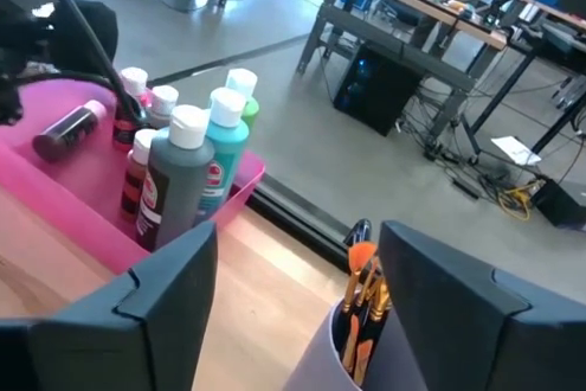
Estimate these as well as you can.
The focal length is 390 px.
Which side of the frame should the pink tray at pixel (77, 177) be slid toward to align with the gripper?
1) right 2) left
1) right
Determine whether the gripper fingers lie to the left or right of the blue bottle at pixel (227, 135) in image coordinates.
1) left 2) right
2) right
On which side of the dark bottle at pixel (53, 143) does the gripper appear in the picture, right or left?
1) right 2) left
1) right
